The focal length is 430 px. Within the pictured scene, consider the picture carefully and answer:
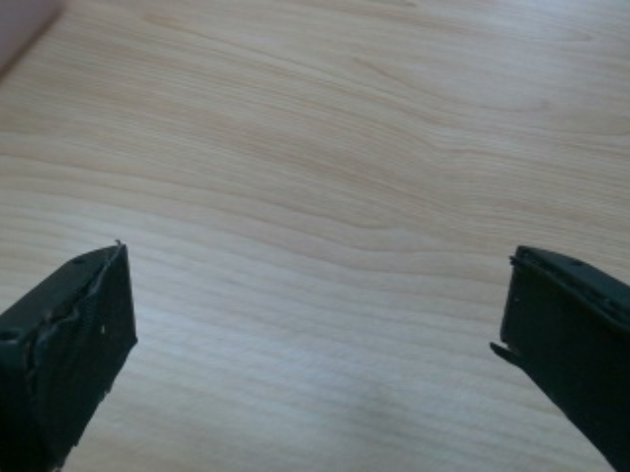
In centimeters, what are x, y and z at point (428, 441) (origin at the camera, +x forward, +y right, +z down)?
(14.3, 3.7, 6.7)

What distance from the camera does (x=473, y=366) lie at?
157 mm

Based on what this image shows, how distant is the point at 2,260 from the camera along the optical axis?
0.157 m

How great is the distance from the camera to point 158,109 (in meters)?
0.201

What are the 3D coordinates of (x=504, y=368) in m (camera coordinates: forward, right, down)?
(0.158, 0.067, 0.047)

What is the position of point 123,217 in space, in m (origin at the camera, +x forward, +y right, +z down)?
(0.171, -0.080, -0.008)

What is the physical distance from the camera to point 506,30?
25.1cm

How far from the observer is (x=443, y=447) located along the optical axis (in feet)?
0.469

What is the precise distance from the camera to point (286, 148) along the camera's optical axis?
196 millimetres

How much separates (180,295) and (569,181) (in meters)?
0.177

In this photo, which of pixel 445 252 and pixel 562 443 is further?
pixel 445 252

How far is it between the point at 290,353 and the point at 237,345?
0.75 inches

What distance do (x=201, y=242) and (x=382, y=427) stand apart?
9.5cm

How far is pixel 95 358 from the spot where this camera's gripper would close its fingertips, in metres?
0.057

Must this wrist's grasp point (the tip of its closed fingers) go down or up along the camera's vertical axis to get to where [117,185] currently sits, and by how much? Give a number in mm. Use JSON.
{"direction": "up", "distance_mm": 28}

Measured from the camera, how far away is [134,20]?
0.230m

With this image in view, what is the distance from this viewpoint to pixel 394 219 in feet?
0.600

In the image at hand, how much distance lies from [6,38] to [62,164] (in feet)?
0.277

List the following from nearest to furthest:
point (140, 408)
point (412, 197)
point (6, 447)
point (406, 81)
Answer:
point (6, 447) → point (140, 408) → point (412, 197) → point (406, 81)

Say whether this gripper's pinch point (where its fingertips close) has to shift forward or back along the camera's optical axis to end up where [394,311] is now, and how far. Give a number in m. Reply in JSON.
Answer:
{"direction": "forward", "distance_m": 0.051}

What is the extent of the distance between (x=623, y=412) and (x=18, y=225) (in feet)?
0.643

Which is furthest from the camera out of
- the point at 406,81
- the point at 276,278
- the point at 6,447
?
the point at 406,81

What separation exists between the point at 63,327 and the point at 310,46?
8.19 inches

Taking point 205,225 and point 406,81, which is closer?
point 205,225

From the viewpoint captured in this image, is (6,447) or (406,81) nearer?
(6,447)

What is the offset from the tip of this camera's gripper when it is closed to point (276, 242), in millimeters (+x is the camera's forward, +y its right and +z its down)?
(60, -15, -4)

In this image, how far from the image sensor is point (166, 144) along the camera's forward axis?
0.627 ft
